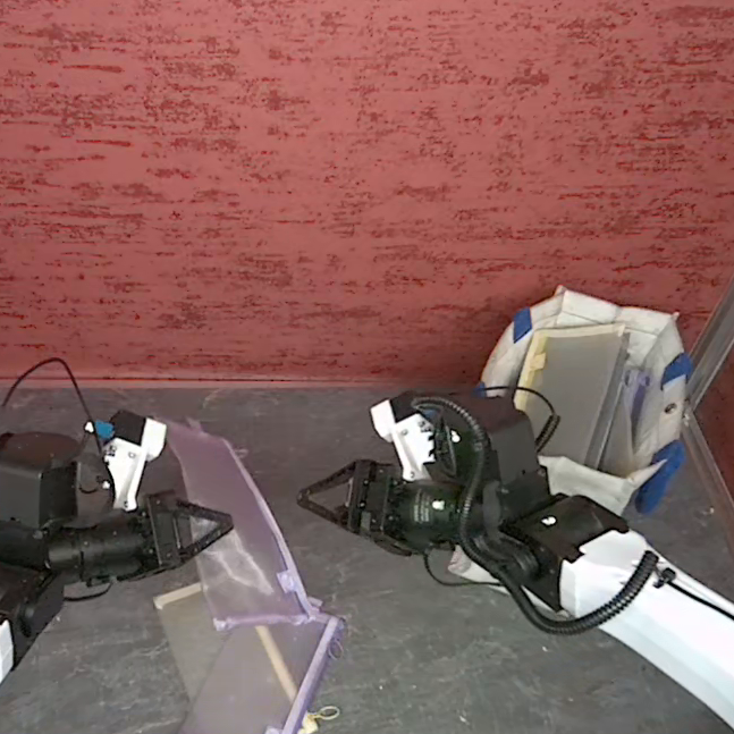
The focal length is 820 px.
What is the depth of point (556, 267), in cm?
110.1
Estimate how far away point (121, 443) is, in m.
0.720
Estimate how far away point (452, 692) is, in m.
0.935
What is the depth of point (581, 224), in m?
1.044
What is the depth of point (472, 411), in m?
0.626
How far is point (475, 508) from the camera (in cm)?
65.6
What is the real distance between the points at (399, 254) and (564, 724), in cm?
60.9
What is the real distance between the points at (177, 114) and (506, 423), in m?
0.552
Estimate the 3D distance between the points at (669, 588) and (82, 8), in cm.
77.4
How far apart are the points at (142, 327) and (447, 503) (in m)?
0.614
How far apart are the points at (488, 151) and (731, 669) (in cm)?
68.4
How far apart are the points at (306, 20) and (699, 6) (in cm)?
40.6
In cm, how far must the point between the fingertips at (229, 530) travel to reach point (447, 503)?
20.1
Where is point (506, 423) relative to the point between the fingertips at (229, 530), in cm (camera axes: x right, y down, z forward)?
21.9, -9.3, -13.3
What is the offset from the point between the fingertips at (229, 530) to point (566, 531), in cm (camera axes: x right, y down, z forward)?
25.8, -1.2, -15.4
